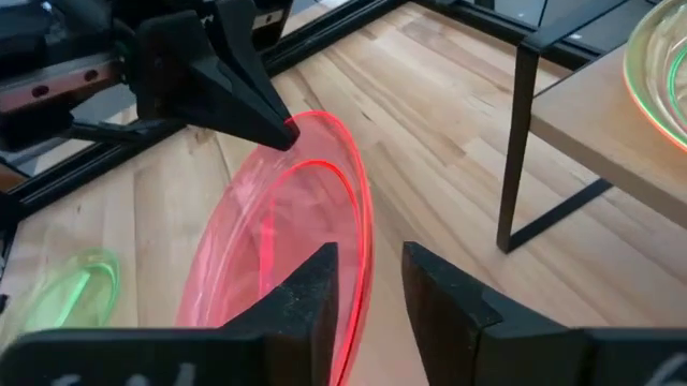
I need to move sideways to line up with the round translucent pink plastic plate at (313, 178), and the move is 2.4 centimetres left.
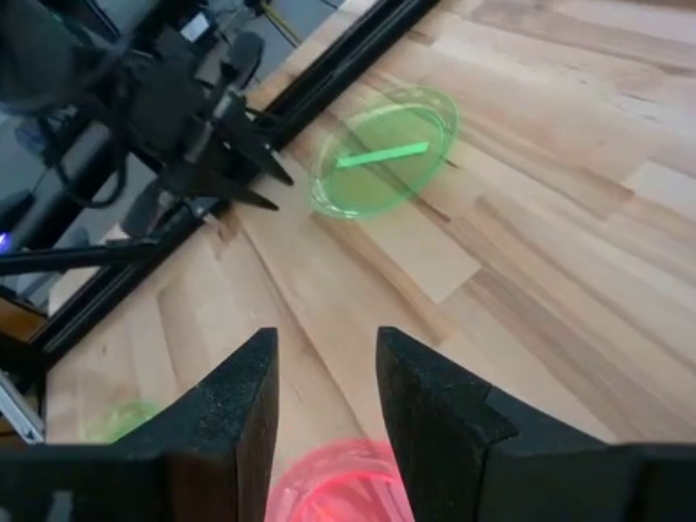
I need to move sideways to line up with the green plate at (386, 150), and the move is 8.4 centimetres right.
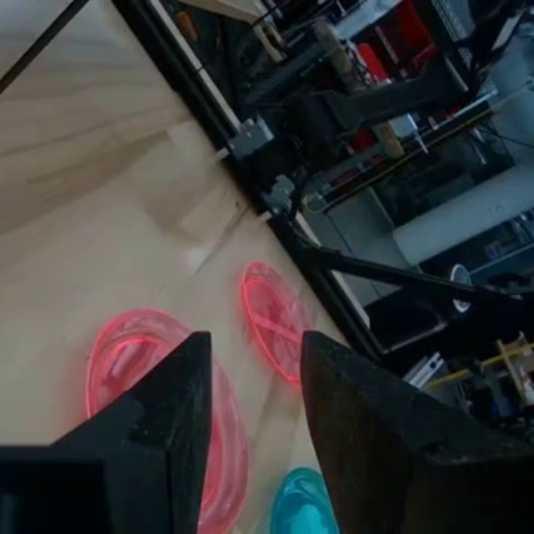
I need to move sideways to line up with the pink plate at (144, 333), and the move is 6.6 centimetres left.
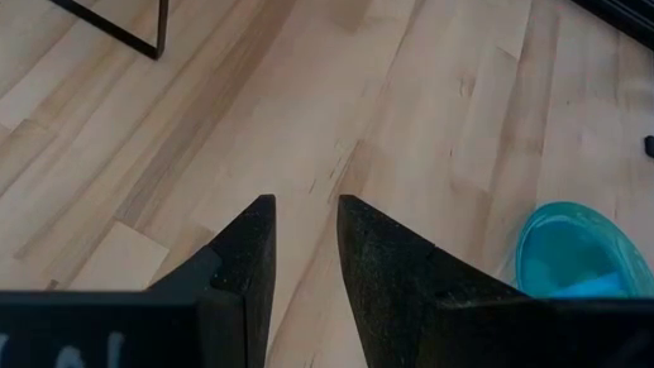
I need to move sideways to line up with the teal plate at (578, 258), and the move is 27.5 centimetres right.
